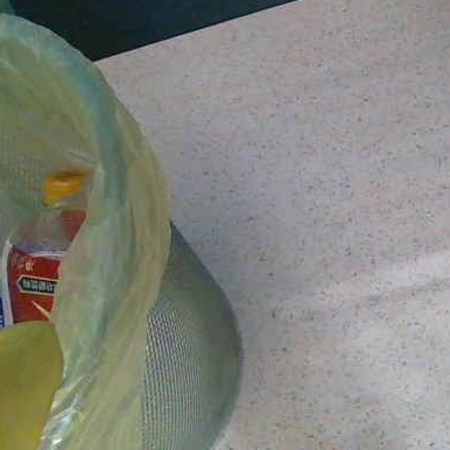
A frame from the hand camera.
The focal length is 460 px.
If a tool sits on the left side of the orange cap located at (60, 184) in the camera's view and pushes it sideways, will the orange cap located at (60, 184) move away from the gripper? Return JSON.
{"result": "no"}
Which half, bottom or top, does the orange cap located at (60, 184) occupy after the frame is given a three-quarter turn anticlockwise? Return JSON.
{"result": "top"}
